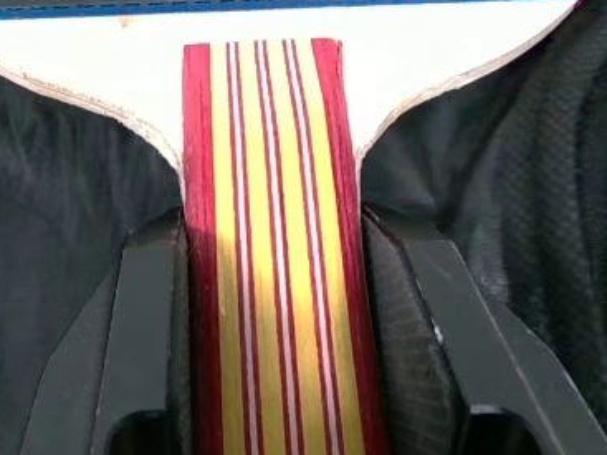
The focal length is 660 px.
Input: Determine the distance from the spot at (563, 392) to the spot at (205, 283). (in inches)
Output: 1.6
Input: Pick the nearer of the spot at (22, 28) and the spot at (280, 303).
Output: spot at (280, 303)
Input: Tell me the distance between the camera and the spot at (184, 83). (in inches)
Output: 4.0
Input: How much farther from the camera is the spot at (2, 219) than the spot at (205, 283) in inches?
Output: 1.1
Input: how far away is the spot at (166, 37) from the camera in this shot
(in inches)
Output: 4.2
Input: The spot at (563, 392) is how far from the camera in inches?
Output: 2.6
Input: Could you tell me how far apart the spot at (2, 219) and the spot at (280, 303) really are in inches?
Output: 2.4
